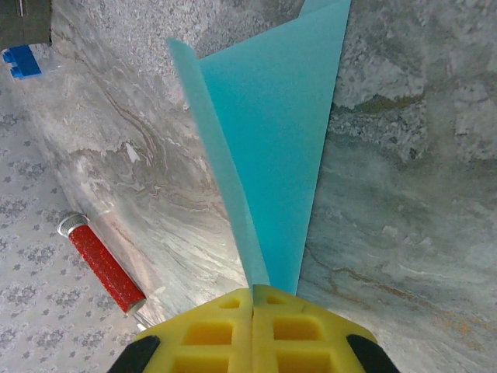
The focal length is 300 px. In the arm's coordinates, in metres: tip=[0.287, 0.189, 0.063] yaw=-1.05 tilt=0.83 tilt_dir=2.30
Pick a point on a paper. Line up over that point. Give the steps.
Paper: pixel (272, 148)
Where the gripper would land: (342, 225)
Offset right in the image ≈ -0.033 m
Offset up in the image ≈ 0.026 m
Image right, in the arm's axes = (cos(yaw), sin(yaw)) = (cos(-1.05), sin(-1.05)) = (0.498, -0.867)
Image up, in the arm's axes = (-sin(yaw), cos(yaw)) = (0.867, 0.498)
Move = offset right × image right + offset up × image up = -0.033 × (0.498, -0.867) + 0.026 × (0.867, 0.498) = (0.006, 0.042) m
Target = tip + move = (0.287, 0.189) + (0.006, 0.042) = (0.293, 0.231) m
Length of the move = √(0.006² + 0.042²) = 0.042 m
Lined up already (within 0.02 m)? 0.042 ≥ 0.02, so no
